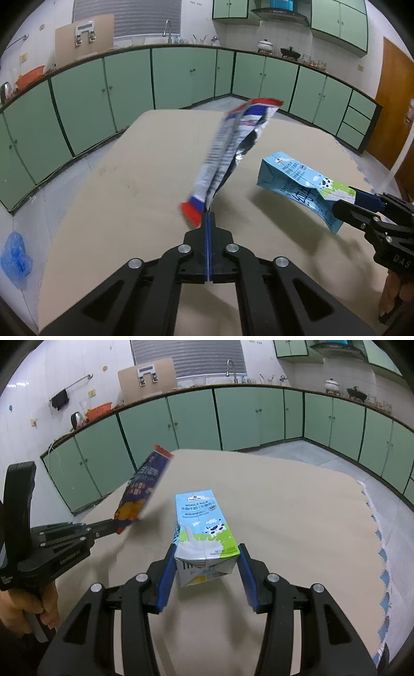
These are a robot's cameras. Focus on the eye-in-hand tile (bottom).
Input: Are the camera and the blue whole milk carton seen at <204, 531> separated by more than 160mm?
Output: Nope
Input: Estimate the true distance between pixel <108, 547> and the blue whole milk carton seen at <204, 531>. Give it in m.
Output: 0.185
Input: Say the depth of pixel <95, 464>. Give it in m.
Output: 1.117
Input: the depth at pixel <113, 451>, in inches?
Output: 44.7
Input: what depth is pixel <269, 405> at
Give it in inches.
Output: 54.5
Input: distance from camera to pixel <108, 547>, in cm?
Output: 21.5
